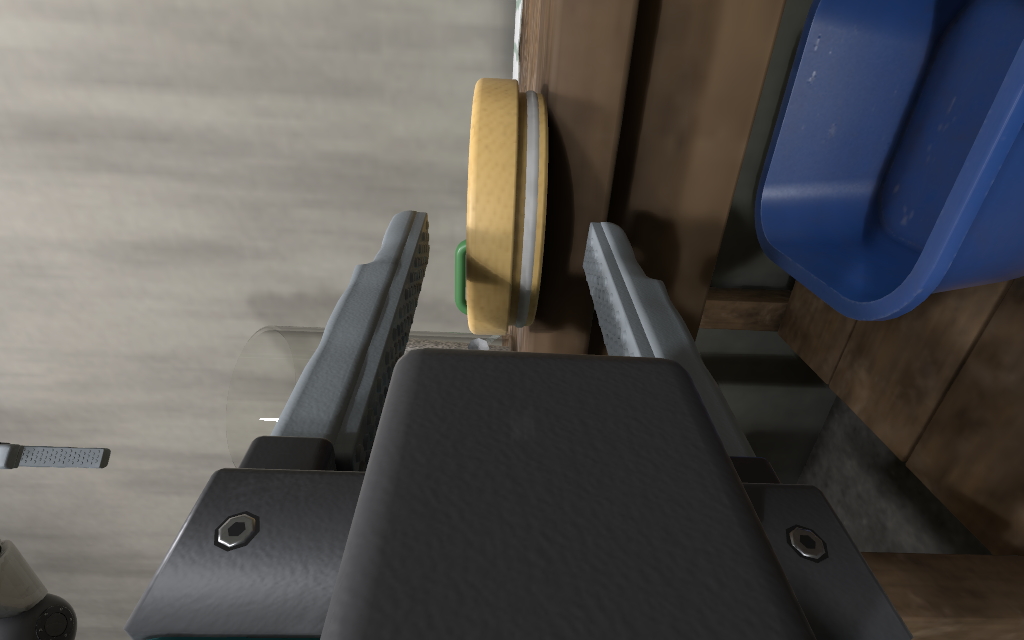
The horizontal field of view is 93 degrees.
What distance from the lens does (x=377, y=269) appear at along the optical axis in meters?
0.12

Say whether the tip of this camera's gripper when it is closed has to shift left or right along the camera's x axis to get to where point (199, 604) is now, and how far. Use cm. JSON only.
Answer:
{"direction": "left", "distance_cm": 3.0}

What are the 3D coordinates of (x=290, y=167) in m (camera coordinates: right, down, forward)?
(-0.383, -0.264, 0.847)

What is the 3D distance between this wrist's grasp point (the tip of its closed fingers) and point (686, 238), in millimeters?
117

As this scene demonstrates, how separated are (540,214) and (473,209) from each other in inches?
0.85

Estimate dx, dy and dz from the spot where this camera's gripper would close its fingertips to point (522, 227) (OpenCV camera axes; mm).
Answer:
(5, -3, -8)

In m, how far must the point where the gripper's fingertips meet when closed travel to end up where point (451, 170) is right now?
0.73

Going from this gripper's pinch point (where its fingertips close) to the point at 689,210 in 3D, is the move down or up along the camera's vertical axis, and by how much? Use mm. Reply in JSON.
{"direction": "up", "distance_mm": 26}

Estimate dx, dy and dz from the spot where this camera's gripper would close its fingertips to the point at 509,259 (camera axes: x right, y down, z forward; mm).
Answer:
(1, 8, -8)

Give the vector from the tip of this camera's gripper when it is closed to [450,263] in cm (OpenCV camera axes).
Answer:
(-11.6, -8.1, 77.0)

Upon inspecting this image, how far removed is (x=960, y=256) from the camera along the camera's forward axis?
42.9 cm

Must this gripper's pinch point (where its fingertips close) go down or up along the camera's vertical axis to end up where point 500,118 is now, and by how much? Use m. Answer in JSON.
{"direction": "up", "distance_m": 0.037}

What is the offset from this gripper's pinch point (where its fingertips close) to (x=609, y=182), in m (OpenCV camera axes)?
(0.038, -0.025, 0.019)

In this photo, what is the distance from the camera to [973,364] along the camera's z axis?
0.53 meters

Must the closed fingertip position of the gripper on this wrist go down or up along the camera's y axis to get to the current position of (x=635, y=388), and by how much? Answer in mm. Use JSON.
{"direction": "down", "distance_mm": 34}

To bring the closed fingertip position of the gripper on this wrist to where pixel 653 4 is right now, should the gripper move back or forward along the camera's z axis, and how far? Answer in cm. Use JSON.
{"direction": "forward", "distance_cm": 3.0}

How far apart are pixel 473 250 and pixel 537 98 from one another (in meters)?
0.06

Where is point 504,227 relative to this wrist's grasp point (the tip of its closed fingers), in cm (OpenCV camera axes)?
(-0.1, -0.2, -1.2)

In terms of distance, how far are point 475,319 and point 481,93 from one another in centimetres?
7.7

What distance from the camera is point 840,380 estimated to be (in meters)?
0.72
